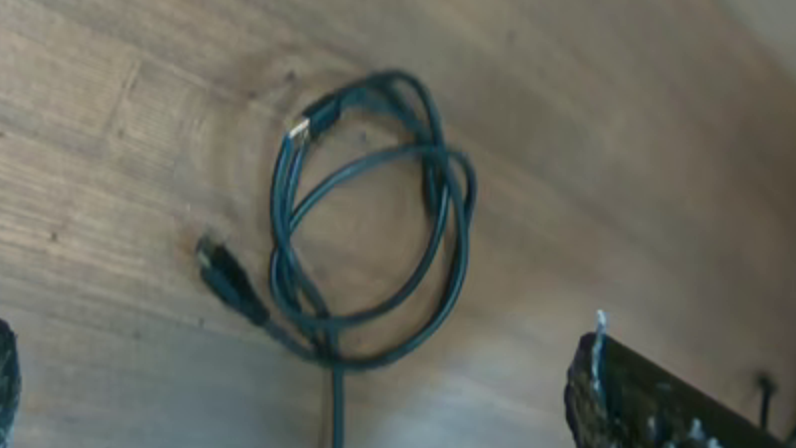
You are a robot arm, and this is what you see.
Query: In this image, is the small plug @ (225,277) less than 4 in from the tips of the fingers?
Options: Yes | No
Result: No
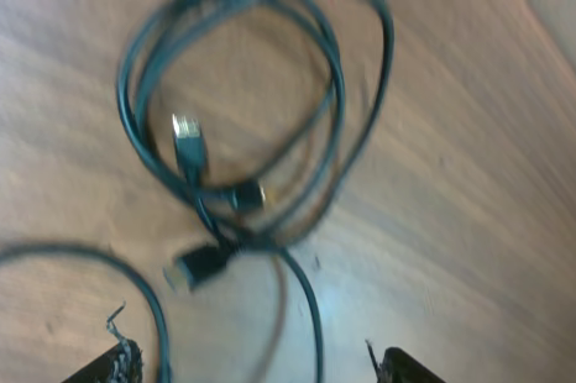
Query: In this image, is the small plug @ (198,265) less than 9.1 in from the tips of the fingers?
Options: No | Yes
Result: Yes
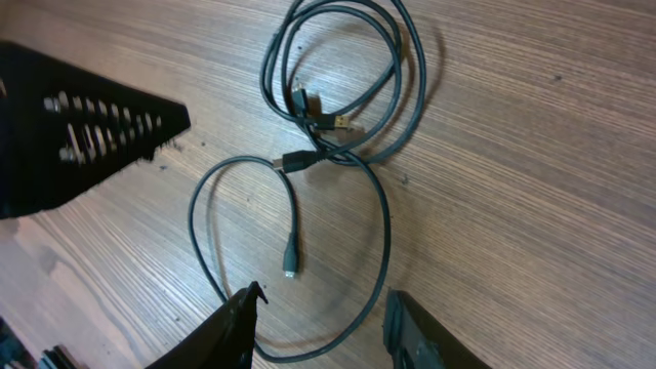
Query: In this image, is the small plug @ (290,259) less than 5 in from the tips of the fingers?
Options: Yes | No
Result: No
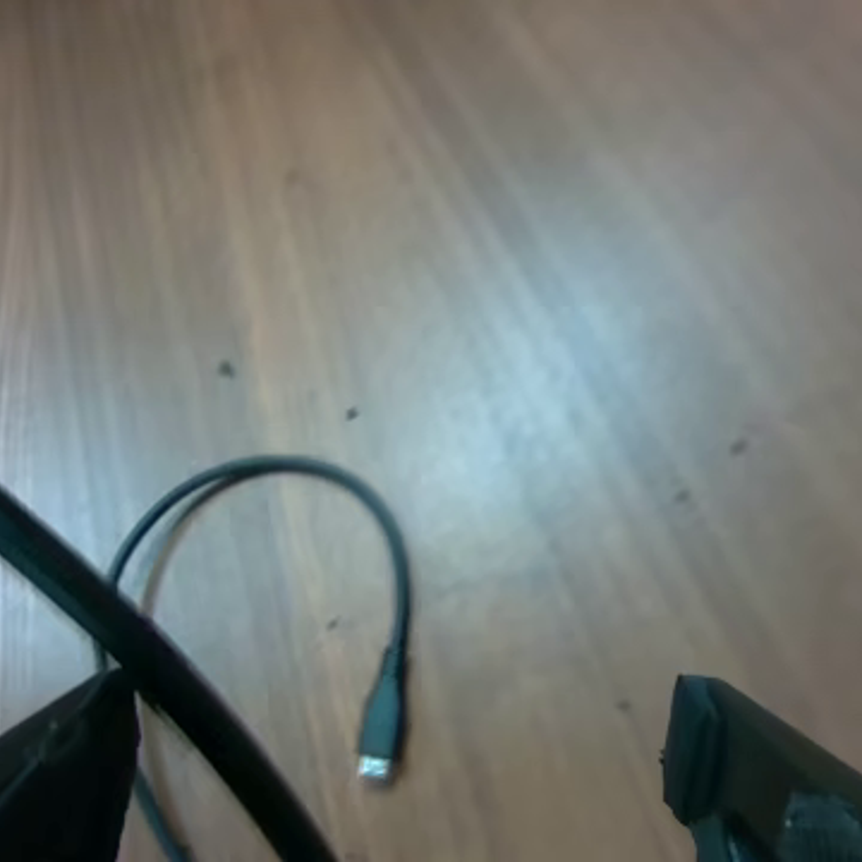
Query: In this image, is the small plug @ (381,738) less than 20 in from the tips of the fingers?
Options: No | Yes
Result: Yes
